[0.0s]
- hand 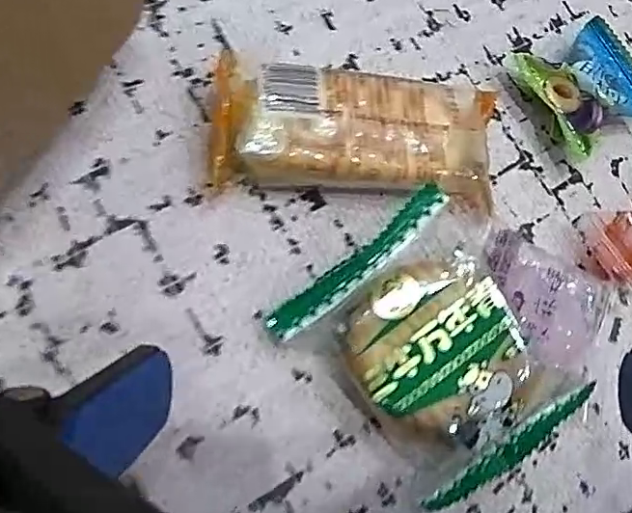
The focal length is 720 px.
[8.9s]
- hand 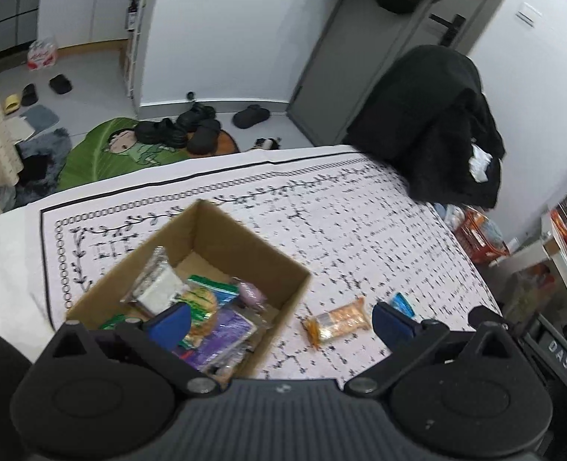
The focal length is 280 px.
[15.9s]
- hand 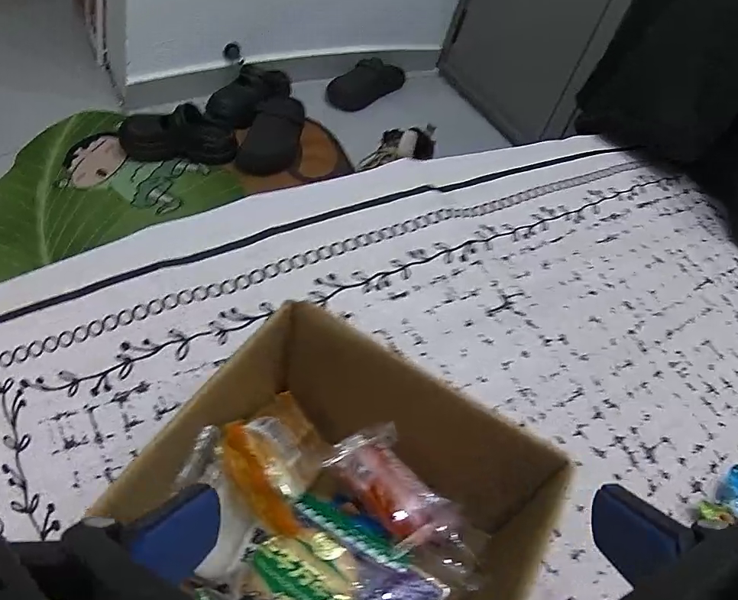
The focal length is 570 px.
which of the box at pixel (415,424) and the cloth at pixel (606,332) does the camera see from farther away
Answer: The cloth lies farther out.
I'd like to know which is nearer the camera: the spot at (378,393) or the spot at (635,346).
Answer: The nearer one is the spot at (378,393).
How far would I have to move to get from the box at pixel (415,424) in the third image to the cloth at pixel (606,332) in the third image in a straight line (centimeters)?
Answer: About 21.5 cm, straight-line.
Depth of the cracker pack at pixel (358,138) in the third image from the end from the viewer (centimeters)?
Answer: I'd say 21.4 cm.
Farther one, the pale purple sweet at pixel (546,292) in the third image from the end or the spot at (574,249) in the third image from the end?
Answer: The spot at (574,249) in the third image from the end is deeper.
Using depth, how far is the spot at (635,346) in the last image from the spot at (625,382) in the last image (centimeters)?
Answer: Roughly 3.7 cm.
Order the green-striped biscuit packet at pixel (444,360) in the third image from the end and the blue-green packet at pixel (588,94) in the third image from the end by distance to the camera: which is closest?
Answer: The green-striped biscuit packet, I think.
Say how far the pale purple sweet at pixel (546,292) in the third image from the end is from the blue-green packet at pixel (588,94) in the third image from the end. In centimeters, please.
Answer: It comes to 8.5 cm.
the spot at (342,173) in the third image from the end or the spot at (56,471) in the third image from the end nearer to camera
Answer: Should be the spot at (56,471) in the third image from the end.
